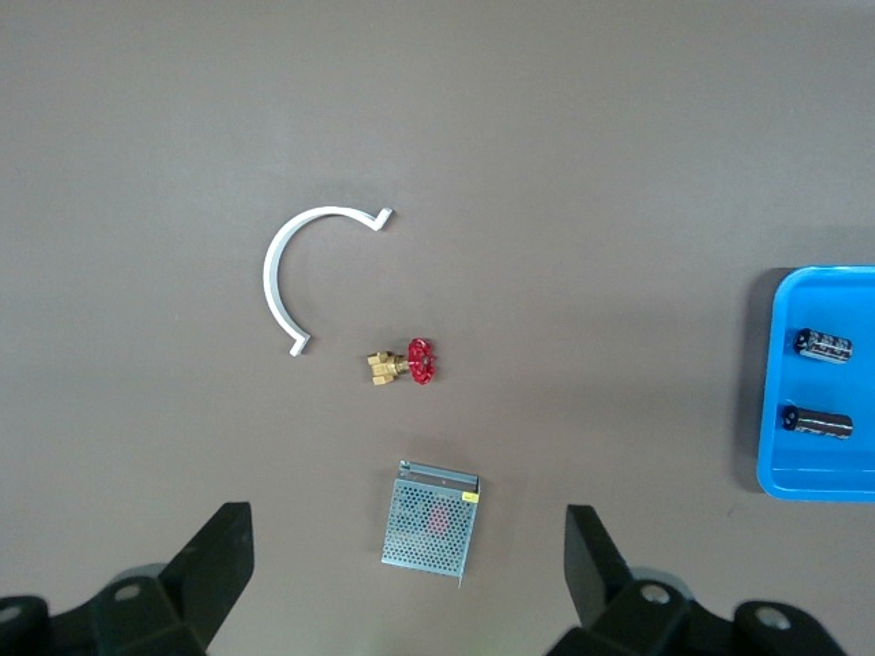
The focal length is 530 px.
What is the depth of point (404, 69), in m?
0.576
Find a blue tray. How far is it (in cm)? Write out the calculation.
Position in the image: (827, 299)
Edges: (816, 267), (816, 499)
Size in pixels = 499 - 267 = 232 px
Physical size ≈ 26.3 cm
Distance from the camera = focal length × physical size / size in pixels = 530 × 26.3 / 232 = 60.1 cm
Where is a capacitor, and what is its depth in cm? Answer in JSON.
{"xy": [800, 420], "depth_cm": 58.2}
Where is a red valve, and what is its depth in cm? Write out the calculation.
Position in the image: (420, 358)
Edges: (421, 339), (421, 384)
Size in pixels = 384 - 339 = 45 px
Physical size ≈ 5.0 cm
Distance from the camera = focal length × physical size / size in pixels = 530 × 5.0 / 45 = 58.9 cm
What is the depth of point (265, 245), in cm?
61.5
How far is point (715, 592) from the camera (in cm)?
65.0
